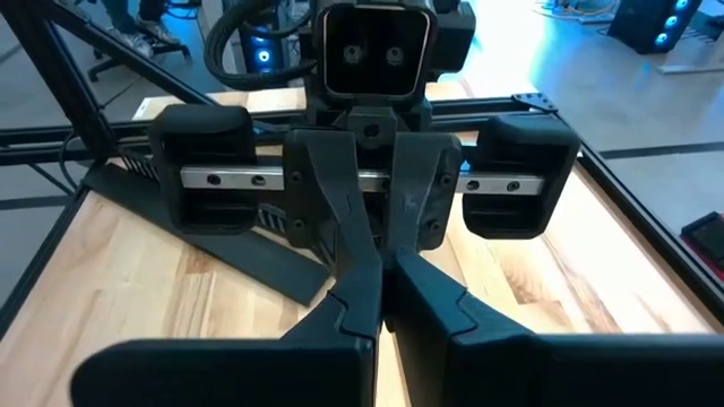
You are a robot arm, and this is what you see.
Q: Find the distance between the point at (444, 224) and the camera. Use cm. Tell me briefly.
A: 16.4 cm.
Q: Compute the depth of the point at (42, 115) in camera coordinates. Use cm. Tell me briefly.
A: Its depth is about 218.8 cm.
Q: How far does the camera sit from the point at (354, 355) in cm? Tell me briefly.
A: The point at (354, 355) sits about 3.5 cm away.
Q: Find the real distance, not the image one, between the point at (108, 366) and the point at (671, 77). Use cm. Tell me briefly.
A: I get 347.1 cm.
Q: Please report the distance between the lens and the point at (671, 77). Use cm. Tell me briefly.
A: It's roughly 256.4 cm from the lens.
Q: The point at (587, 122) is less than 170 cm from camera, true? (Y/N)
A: N
